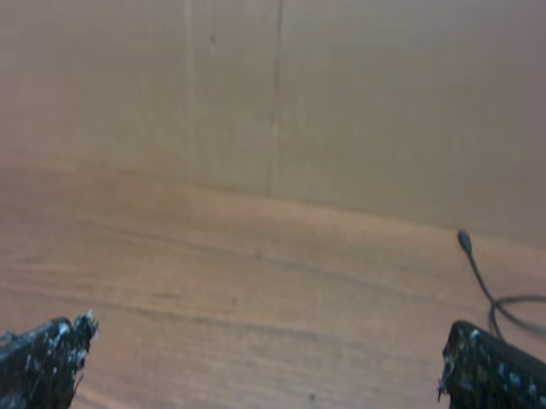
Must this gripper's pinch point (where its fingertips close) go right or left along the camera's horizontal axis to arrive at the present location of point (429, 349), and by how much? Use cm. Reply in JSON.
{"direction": "right", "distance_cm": 15.2}

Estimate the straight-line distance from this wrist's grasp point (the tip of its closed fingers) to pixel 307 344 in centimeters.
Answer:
28.0

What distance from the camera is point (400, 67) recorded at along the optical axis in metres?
0.47

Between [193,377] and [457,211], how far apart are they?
423 mm

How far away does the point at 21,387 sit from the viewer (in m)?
0.07

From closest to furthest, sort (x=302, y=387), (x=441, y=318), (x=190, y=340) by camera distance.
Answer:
(x=302, y=387) → (x=190, y=340) → (x=441, y=318)

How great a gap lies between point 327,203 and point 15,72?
0.60 m

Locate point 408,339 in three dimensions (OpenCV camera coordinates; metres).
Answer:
(0.134, 0.133, 0.365)

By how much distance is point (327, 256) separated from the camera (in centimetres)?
47.9

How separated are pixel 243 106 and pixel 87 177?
31.7 centimetres

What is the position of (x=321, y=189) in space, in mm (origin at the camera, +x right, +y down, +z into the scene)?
(76, -24, 581)

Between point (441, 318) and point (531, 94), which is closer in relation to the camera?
point (441, 318)

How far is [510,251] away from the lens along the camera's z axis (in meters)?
0.50

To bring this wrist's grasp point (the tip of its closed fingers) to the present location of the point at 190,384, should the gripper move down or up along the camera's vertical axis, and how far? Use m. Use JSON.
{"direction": "down", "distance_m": 0.119}

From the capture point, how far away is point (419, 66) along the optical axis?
0.47 meters

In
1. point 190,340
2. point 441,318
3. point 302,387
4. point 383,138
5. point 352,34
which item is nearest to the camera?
point 302,387

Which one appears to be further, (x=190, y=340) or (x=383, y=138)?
(x=383, y=138)

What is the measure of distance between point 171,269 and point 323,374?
0.21 m

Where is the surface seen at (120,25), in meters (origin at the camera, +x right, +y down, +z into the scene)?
(-0.234, -0.275, 0.557)

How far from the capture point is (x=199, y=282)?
425 mm

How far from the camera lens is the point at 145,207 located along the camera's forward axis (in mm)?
569

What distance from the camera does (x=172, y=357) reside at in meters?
0.34

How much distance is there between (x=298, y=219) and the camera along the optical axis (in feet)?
1.81

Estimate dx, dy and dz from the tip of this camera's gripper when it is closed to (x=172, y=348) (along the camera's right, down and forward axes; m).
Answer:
(-0.093, 0.101, 0.250)

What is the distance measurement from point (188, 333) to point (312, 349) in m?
0.12

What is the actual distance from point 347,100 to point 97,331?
41.4 cm

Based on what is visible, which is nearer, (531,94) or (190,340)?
(190,340)
